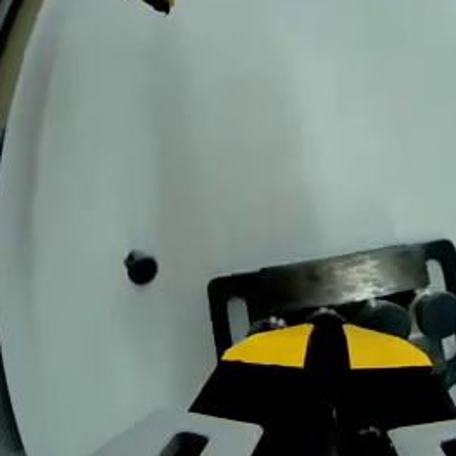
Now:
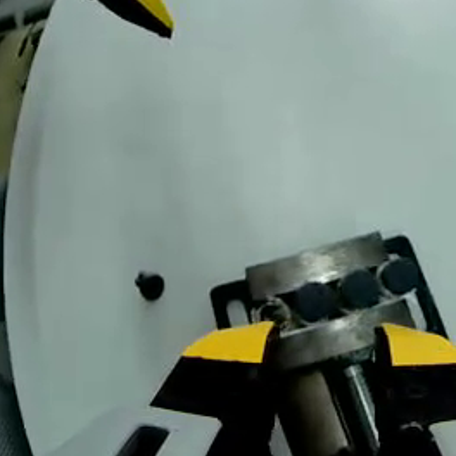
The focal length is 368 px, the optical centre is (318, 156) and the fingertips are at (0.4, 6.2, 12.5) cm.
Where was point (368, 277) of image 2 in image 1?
[401, 314]
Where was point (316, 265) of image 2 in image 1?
[338, 280]
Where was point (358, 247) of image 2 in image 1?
[393, 262]
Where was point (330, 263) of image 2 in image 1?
[356, 280]
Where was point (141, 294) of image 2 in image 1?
[129, 277]
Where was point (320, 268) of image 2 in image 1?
[341, 285]
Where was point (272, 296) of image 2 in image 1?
[277, 312]
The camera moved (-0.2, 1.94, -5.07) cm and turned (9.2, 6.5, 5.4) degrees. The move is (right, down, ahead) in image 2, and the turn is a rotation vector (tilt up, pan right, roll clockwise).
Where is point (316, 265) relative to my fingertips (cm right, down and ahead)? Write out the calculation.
Match in image 1: (338, 280)
Lens distortion: small
Corrected for the turn = (338, 280) rotated by (-9.2, -6.5, -5.4) degrees = (311, 349)
Parallax in y = 349 - 265 = 84 px
Pixels from centre = 349 - 156 = 193 px
Depth = (focal length × move down - pixels from centre × move ahead) / parallax = (368 × 1.94 - 193 × (-5.07)) / 84 = (713.92 - (-978.51)) / 84 = 1692.43 / 84 = 20.1 cm
Right of the camera = (x - centre x) × depth / focal length = (316 - 318) × 20.1 / 368 = -0.1 cm
Down from the camera = (y - centre y) × depth / focal length = (265 - 156) × 20.1 / 368 = 6.0 cm
Offset = (right, down, depth) - fingertips = (-0.1, 6.0, 20.1) - (0.4, 6.2, 12.5) = (-0.5, -0.2, 7.6) cm
Between the fingers? no
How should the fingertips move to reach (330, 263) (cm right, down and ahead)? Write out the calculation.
Match in image 1: (356, 280)
Lens distortion: small
Corrected for the turn = (356, 280) rotated by (-9.2, -6.5, -5.4) degrees = (330, 346)
Parallax in y = 346 - 263 = 83 px
Pixels from centre = 346 - 156 = 190 px
Depth = (focal length × move down - pixels from centre × move ahead) / parallax = (368 × 1.94 - 190 × (-5.07)) / 83 = (713.92 - (-963.3)) / 83 = 1677.22 / 83 = 20.2 cm
Right of the camera = (x - centre x) × depth / focal length = (330 - 318) × 20.2 / 368 = 0.7 cm
Down from the camera = (y - centre y) × depth / focal length = (263 - 156) × 20.2 / 368 = 5.9 cm
Offset = (right, down, depth) - fingertips = (0.7, 5.9, 20.2) - (0.4, 6.2, 12.5) = (0.3, -0.3, 7.7) cm
Between the fingers? no
